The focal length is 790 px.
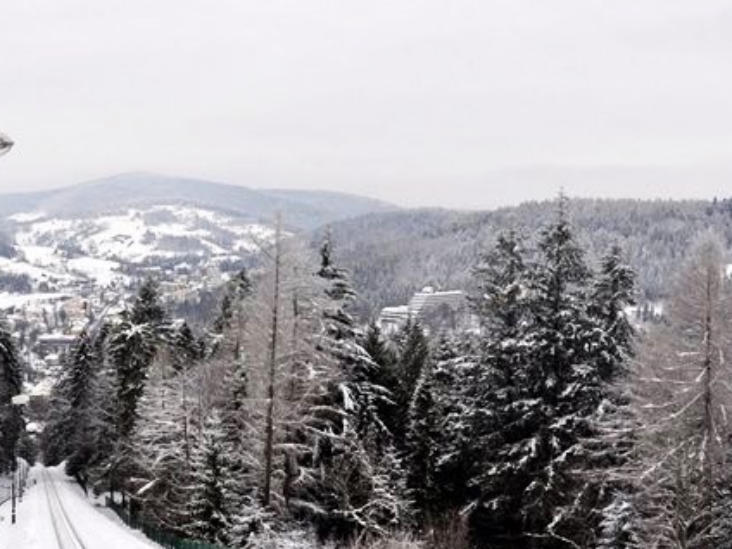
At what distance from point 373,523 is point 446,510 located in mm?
9142

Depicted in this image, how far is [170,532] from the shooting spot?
4070 cm

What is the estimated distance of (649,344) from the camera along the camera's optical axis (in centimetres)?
3188

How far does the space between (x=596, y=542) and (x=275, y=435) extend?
12.9 metres

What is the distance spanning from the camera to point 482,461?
38.4m

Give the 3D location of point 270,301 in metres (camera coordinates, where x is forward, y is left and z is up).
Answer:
(32.98, 4.06, -1.12)

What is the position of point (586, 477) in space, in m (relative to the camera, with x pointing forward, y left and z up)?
(33.56, -8.64, -8.11)

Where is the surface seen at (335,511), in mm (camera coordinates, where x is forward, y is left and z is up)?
(34126, 1381, -10084)

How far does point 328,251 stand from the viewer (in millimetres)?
40192

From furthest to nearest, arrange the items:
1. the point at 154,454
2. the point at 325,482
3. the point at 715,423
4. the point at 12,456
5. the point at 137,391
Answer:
the point at 12,456, the point at 137,391, the point at 154,454, the point at 325,482, the point at 715,423

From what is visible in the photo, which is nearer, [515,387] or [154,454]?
[515,387]

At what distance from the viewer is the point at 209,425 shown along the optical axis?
3907 cm

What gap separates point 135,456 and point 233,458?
16.3 meters

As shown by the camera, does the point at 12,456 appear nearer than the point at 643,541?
No

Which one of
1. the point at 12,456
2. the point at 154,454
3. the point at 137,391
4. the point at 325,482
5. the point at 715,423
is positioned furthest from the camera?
the point at 12,456

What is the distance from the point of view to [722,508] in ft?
95.9

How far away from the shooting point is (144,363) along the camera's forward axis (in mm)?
56127

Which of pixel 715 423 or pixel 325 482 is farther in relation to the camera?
pixel 325 482

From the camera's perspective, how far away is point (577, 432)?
35.9 meters

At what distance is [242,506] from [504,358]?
45.5 ft

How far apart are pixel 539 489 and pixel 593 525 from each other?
8.06 feet

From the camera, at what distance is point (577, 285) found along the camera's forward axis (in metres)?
38.5

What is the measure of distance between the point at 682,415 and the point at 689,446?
106 cm
